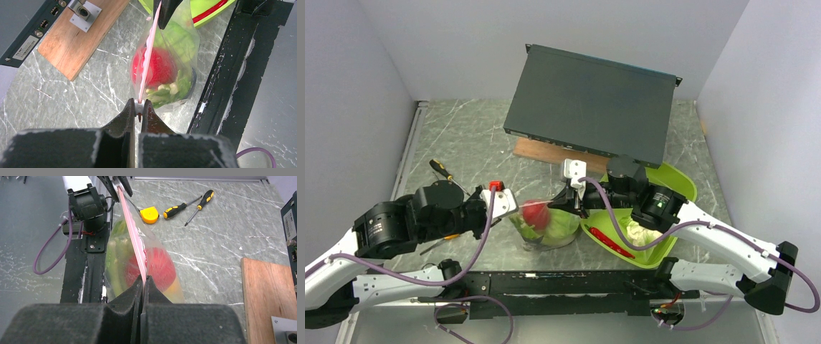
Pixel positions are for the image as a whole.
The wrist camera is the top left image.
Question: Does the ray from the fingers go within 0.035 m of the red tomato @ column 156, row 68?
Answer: yep

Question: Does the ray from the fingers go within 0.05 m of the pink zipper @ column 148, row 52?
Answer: yep

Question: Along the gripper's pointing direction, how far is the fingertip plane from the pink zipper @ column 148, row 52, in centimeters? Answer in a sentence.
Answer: The gripper's remaining advance to be level with the pink zipper @ column 148, row 52 is 3.6 cm.

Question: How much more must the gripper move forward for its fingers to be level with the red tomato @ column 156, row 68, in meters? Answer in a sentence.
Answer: In the gripper's forward direction, the gap from the tips to the red tomato @ column 156, row 68 measures 0.048 m.

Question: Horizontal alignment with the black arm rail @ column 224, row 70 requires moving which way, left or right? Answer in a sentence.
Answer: Aligning the TCP with the black arm rail @ column 224, row 70 requires a shift to the right.

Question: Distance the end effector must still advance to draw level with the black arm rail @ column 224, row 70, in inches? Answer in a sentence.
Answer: Projected onto the approach axis, the distance from the fingertips to the black arm rail @ column 224, row 70 comes to 8.4 in.

